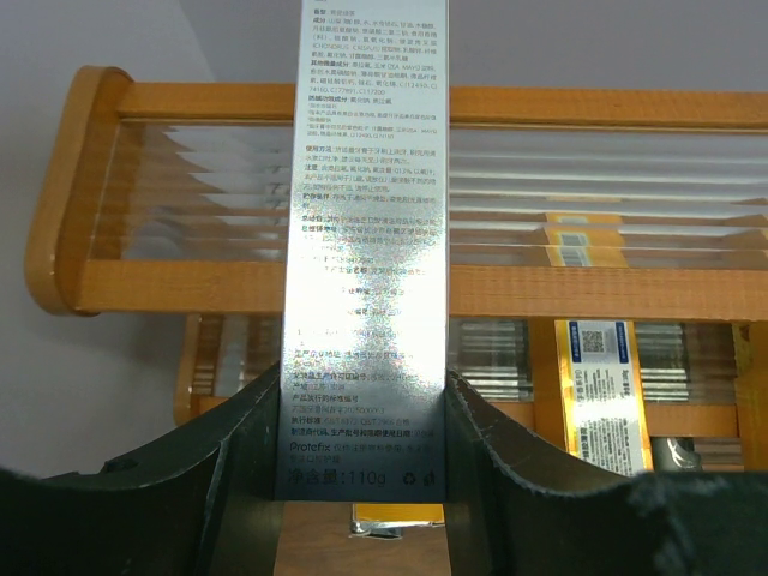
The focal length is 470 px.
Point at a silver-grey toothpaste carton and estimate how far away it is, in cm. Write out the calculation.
Location: (366, 265)
Endpoints: (287, 249), (448, 252)
Apparent span = √((448 − 287)² + (252 − 249)²) = 161 px
Real span ≈ 4.2 cm
Depth = focal length × real span / apparent span = 470 × 4.2 / 161 = 12.3 cm
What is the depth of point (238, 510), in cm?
8.6
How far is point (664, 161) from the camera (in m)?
0.20
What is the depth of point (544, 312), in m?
0.17
